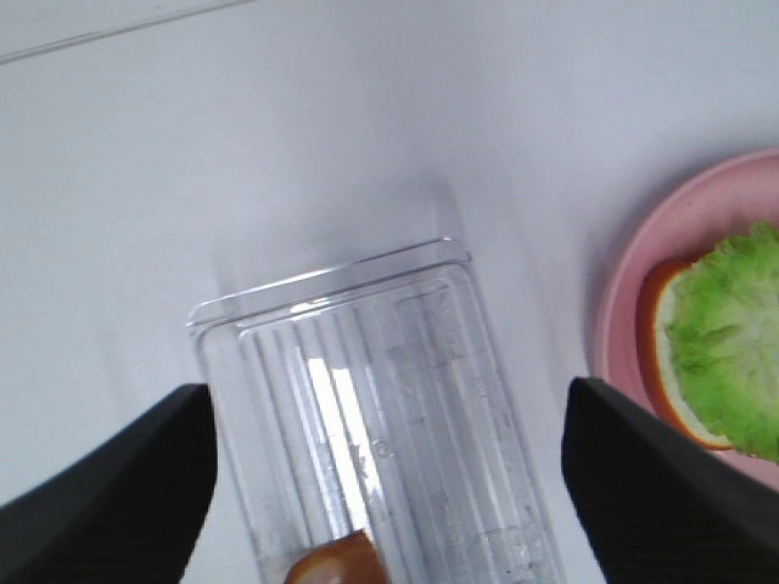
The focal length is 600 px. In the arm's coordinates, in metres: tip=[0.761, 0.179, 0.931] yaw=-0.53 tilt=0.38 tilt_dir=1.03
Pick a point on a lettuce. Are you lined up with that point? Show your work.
Lettuce: pixel (723, 329)
Going straight down, the gripper lands at: (377, 330)
Gap right in the picture ≈ 0.167 m
Gap up in the picture ≈ 0.006 m
Picture right, in the arm's axes = (cos(yaw), sin(yaw)) = (cos(-0.53), sin(-0.53)) = (0.863, -0.506)
Picture up, in the arm's axes = (-sin(yaw), cos(yaw)) = (0.506, 0.863)
Move = gap right × picture right + gap up × picture up = 0.167 × (0.863, -0.506) + 0.006 × (0.506, 0.863) = (0.147, -0.079) m
Target = tip + move = (0.761, 0.179) + (0.147, -0.079) = (0.908, 0.100) m
Length of the move = √(0.147² + (-0.079)²) = 0.167 m
Lined up (within 0.02 m)? 0.167 ≥ 0.02, so no
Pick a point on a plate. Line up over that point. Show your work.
Plate: pixel (732, 195)
Going straight down, the gripper lands at: (377, 330)
Gap right in the picture ≈ 0.179 m
Gap up in the picture ≈ 0.074 m
Picture right, in the arm's axes = (cos(yaw), sin(yaw)) = (cos(-0.53), sin(-0.53)) = (0.863, -0.506)
Picture up, in the arm's axes = (-sin(yaw), cos(yaw)) = (0.506, 0.863)
Move = gap right × picture right + gap up × picture up = 0.179 × (0.863, -0.506) + 0.074 × (0.506, 0.863) = (0.192, -0.027) m
Target = tip + move = (0.761, 0.179) + (0.192, -0.027) = (0.953, 0.152) m
Length of the move = √(0.192² + (-0.027)²) = 0.194 m
Already lined up (within 0.02 m)? 0.194 ≥ 0.02, so no
